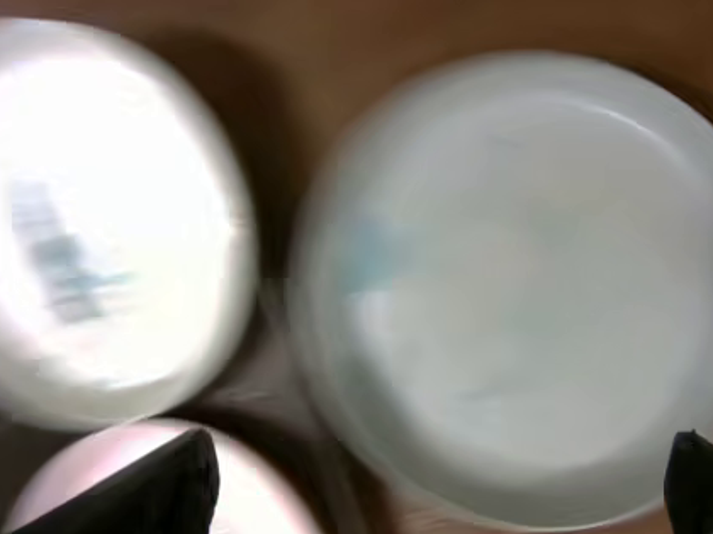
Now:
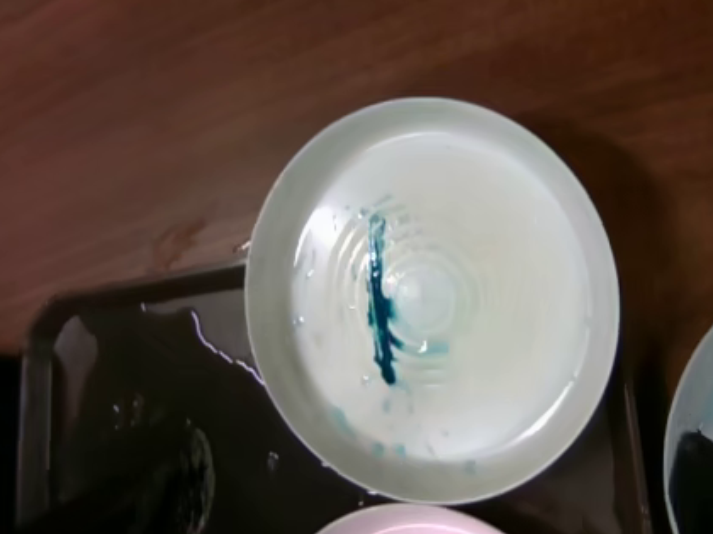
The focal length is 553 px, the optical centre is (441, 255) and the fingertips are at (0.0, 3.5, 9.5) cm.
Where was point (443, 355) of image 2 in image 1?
[115, 282]
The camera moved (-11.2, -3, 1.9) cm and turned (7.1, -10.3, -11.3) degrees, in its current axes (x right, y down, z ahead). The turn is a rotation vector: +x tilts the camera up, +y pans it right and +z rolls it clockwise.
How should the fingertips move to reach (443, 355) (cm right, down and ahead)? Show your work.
Match in image 1: (115, 282)
Lens distortion: small
Corrected for the turn = (115, 282) rotated by (-7.1, 10.3, 11.3) degrees = (230, 295)
Disparity in x = 230 − 443 = -213 px
Pixels from centre = 230 − 441 = -211 px
Depth = (focal length × move right − pixels from centre × move ahead) / disparity = (553 × (-11.2) − (-211) × 1.9) / (-213) = (-6193.6 − (-400.9)) / (-213) = -5792.7 / (-213) = 27.2 cm
Right of the camera = (x − centre x) × depth / focal length = (443 − 441) × 27.2 / 553 = 0.1 cm
Down from the camera = (y − centre y) × depth / focal length = (355 − 255) × 27.2 / 553 = 4.9 cm
From the fingertips = (right, down, depth) − fingertips = (0.1, 4.9, 27.2) − (0.0, 3.5, 9.5) = (0.1, 1.4, 17.7) cm
Between the fingers? no
